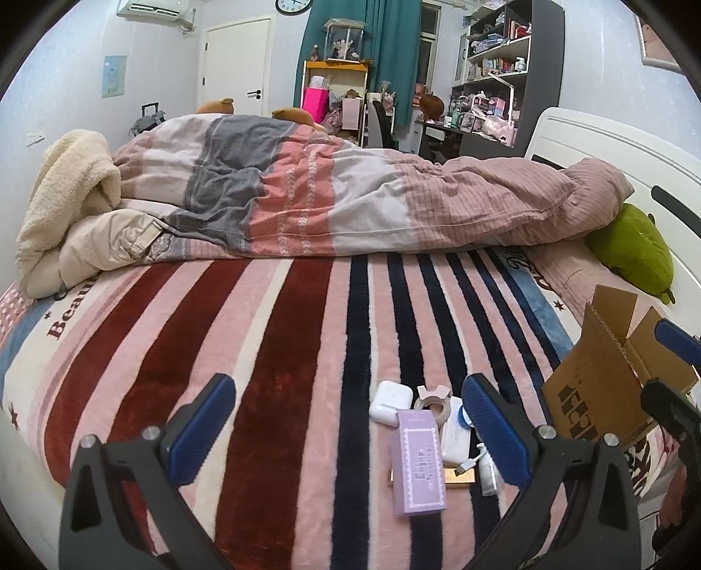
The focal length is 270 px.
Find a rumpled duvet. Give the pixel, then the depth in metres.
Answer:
(351, 206), 0.484 metres

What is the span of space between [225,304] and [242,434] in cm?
20.3

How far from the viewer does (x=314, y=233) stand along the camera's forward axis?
482 millimetres

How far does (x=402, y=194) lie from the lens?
507mm

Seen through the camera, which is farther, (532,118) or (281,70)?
(281,70)

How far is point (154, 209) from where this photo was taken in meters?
0.43

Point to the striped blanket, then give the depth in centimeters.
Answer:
(272, 351), 31.8 centimeters

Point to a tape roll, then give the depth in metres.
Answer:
(434, 401), 0.277 metres

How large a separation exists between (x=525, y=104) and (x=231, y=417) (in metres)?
1.77

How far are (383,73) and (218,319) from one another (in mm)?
2800

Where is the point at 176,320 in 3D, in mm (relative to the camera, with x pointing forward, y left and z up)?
(327, 247, -34)

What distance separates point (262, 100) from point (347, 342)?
3.07 metres

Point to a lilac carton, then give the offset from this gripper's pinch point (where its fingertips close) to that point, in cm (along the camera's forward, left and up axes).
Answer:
(419,463), offset (6.1, -6.0, -10.6)

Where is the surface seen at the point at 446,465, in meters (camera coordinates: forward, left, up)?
(0.223, -0.100, -0.172)

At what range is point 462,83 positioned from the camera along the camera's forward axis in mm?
1771

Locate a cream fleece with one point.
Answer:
(66,197)

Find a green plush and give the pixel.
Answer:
(631,246)

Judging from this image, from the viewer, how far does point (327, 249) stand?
0.49m

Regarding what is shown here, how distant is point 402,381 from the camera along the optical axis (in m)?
0.31

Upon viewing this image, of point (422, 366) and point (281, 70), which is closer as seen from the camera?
point (422, 366)

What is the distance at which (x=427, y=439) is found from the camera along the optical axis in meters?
0.21

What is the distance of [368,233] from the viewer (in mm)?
494

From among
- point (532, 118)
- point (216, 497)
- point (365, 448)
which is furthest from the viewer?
point (532, 118)
